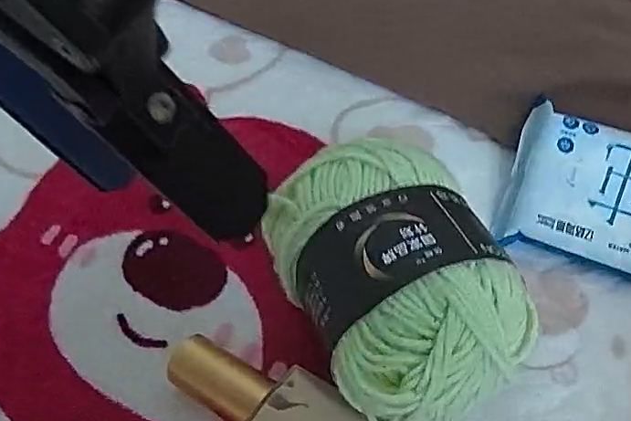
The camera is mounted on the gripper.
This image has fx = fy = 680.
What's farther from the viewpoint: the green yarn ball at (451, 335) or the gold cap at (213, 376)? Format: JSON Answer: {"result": "gold cap"}
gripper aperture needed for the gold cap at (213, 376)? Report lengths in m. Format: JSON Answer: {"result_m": 0.022}
